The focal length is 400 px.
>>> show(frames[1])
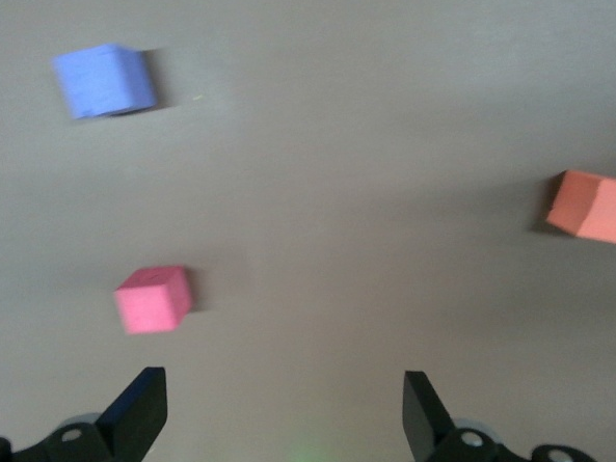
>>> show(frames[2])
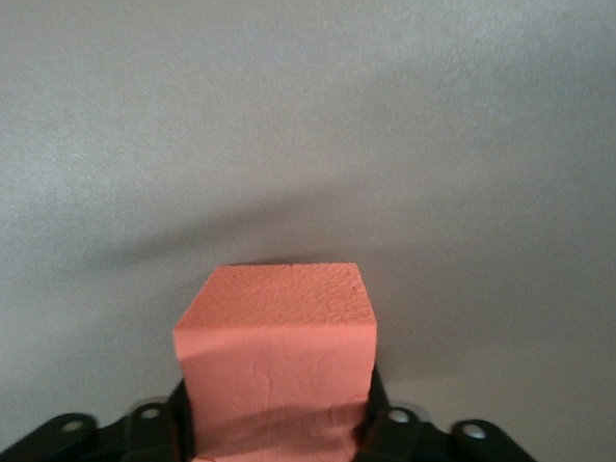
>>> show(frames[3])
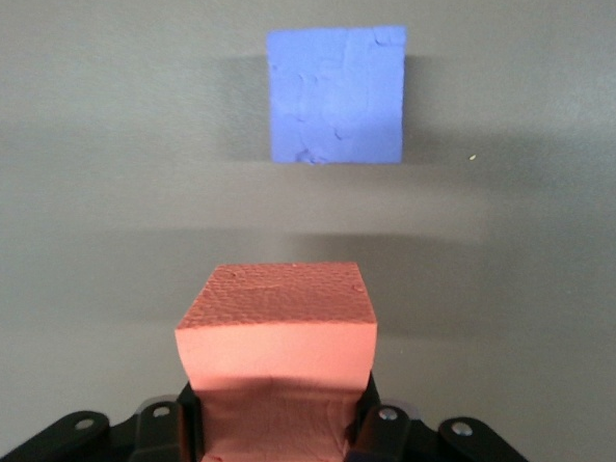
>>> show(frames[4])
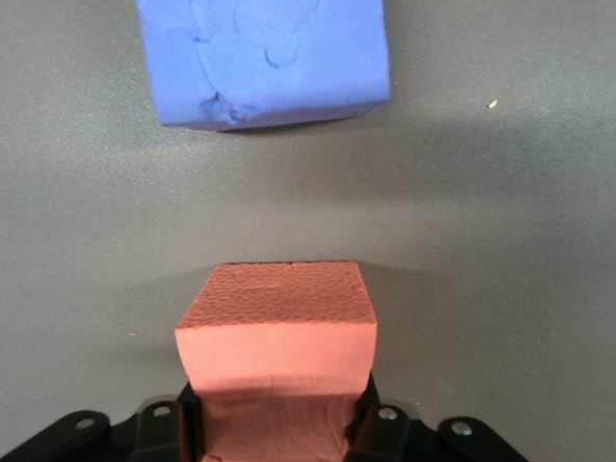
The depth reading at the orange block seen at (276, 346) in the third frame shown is 4.6 in.
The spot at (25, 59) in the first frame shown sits 17.4 in from the camera.
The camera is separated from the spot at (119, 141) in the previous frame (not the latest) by 10.1 in.
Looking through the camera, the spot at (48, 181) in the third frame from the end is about 6.4 in away.
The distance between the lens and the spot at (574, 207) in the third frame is 9.6 in.
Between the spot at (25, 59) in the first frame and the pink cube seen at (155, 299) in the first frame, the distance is 11.7 in.
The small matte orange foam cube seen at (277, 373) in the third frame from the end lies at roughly 4.7 in from the camera.
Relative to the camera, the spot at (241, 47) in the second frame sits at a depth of 5.9 in.
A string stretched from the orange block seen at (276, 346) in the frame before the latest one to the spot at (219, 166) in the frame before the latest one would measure 6.4 in.
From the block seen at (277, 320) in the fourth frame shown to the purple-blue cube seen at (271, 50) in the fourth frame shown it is 2.9 in.
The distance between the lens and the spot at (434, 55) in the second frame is 5.8 in.
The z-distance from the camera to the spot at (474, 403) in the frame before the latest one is 11.1 in.
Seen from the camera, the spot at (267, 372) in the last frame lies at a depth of 4.7 in.
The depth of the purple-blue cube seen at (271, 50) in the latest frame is 4.0 in.
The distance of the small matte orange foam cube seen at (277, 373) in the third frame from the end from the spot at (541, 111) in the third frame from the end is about 5.3 in.
